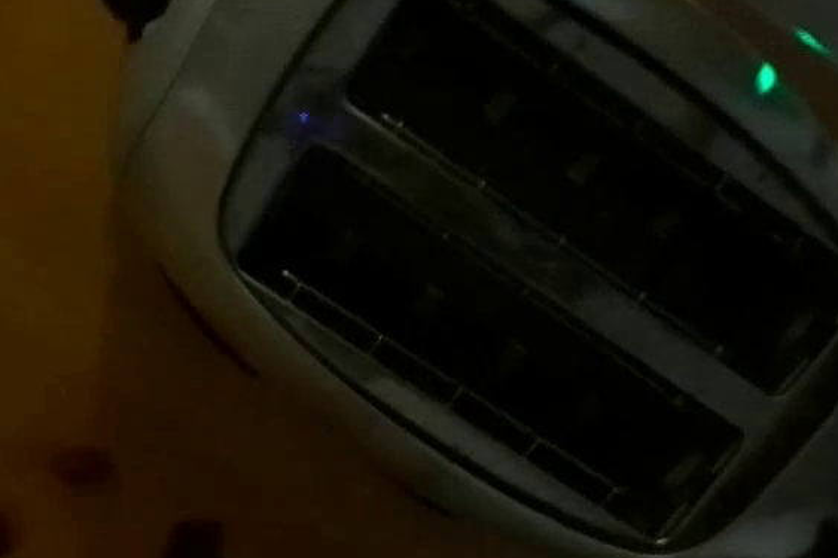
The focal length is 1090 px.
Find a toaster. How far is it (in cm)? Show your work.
Position in the image: (505, 210)
Edges: (359, 444), (691, 2)
Size in the image = √((691 - 359)² + (444 - 2)²) = 553 px
Real size ≈ 13.9 cm
Depth = focal length × real size / size in the image = 1090 × 13.9 / 553 = 27.4 cm
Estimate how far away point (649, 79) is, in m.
0.267
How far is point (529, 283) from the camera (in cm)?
28.6
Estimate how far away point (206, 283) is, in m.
0.288
